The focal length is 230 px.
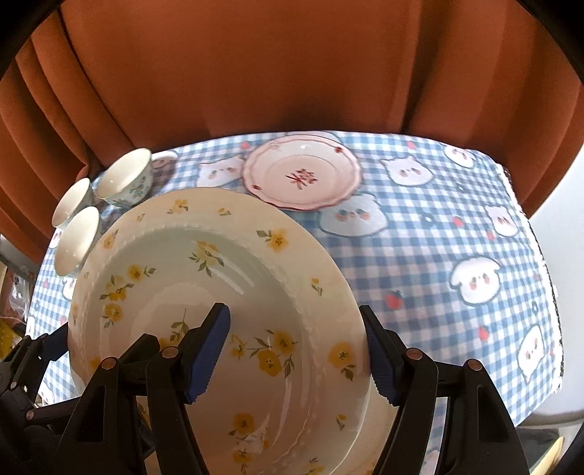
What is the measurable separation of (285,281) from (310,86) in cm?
37.9

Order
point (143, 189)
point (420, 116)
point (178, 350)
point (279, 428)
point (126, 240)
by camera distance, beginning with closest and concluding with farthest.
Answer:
point (178, 350), point (279, 428), point (126, 240), point (143, 189), point (420, 116)

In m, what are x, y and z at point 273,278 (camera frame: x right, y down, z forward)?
(-0.008, 0.013, 0.104)

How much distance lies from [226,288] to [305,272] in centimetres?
5.3

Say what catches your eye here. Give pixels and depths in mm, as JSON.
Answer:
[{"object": "pink-rimmed plate", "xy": [303, 175], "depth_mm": 339}, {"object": "bench", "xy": [438, 238], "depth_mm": 282}]

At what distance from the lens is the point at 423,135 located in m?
0.388

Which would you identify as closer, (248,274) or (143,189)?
(248,274)

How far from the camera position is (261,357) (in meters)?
0.115

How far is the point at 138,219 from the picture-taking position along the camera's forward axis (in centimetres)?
12.0

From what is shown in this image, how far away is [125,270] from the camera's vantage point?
12.2 centimetres

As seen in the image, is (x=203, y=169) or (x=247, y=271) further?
(x=203, y=169)

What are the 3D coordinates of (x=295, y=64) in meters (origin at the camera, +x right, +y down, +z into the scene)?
(0.008, -0.311, 0.280)

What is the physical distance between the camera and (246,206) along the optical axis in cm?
11.5

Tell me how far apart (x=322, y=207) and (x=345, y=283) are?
185 millimetres

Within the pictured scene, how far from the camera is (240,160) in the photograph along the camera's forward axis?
38.0cm

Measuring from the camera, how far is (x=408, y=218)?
300 millimetres

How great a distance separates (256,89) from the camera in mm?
327

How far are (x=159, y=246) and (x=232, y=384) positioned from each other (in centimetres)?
9.5
